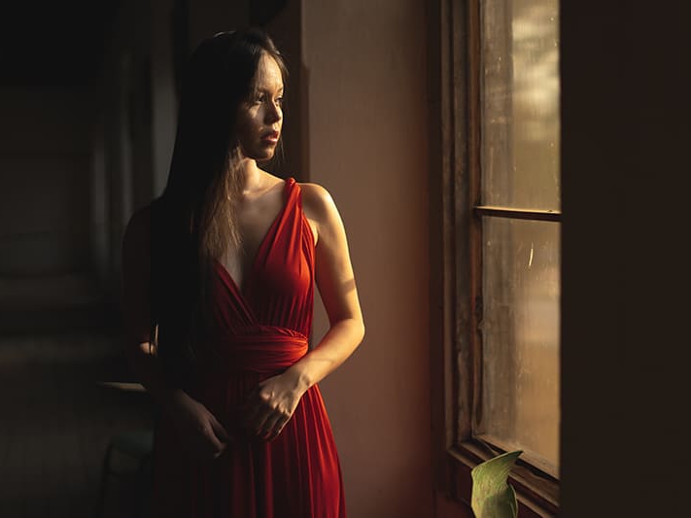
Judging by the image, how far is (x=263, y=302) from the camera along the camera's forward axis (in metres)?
1.71

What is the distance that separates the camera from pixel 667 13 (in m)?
0.88

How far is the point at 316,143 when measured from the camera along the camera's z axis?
2.63 metres

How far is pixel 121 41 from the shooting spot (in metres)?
9.40

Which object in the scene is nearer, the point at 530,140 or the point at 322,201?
the point at 322,201

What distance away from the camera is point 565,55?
101 cm

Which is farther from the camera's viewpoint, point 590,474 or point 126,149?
point 126,149

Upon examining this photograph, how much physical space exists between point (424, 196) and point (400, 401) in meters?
0.58

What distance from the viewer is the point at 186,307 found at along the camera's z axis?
1711 millimetres

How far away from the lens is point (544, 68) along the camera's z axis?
2.16 m

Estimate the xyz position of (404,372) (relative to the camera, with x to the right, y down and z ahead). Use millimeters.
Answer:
(167, 320, 2718)

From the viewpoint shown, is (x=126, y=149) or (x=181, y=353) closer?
(x=181, y=353)

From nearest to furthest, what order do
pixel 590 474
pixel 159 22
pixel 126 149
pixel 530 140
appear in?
pixel 590 474, pixel 530 140, pixel 159 22, pixel 126 149

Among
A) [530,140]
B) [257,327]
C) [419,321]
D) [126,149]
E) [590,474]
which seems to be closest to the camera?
[590,474]

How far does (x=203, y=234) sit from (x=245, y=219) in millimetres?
85

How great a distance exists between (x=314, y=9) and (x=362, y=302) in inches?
31.9

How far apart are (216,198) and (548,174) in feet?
2.59

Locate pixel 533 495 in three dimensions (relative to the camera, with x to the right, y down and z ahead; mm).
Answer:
(416, 524, 2145)

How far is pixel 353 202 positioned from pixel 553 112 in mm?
721

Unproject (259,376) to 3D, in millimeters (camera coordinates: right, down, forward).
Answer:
(-151, 208, 1710)

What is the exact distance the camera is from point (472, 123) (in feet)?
8.25

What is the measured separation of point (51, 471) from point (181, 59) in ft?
7.86

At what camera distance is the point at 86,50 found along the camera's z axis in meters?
13.2
